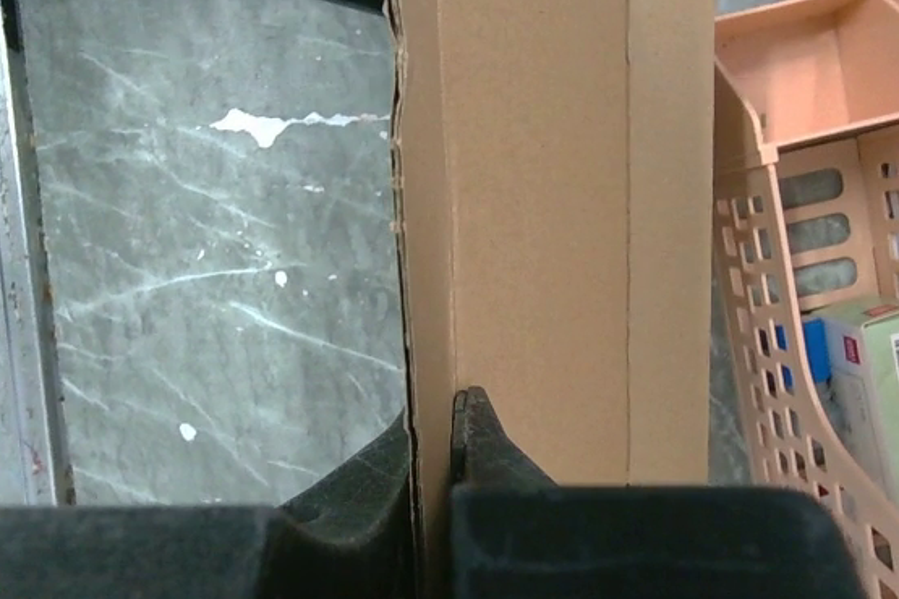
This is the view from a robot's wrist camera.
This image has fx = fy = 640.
### Must the green-and-white barcoded carton located at column 891, row 387 go left or right to be in the horizontal centre of the picture?
[A] left [B] right
[A] left

### Against the green-and-white barcoded carton located at column 891, row 387, is the box located at column 553, row 109 positioned right or left in this shot?
[A] right [B] left
[B] left

### Judging by the image, which way, down or up, should the green-and-white barcoded carton located at column 891, row 387 go to reach the box located at column 553, row 109?
[A] up [B] down
[A] up

